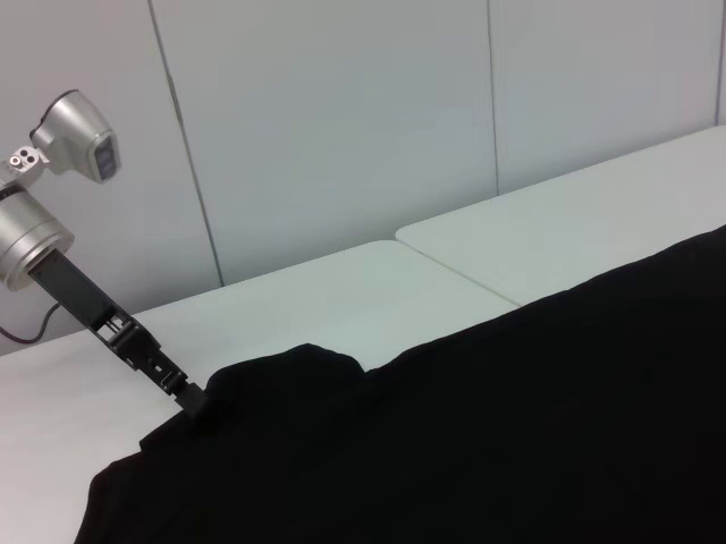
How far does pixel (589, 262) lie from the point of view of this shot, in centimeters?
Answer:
The depth is 68.5 cm.
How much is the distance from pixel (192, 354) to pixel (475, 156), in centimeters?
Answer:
Best guess: 44.8 cm.
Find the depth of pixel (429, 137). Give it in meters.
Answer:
Pixel (429, 137) sits about 0.843 m away.
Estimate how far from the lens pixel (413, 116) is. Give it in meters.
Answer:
0.823 m, roughly.
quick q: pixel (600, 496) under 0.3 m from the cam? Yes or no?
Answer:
no
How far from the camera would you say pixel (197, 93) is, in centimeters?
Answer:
That's 71.2 cm.
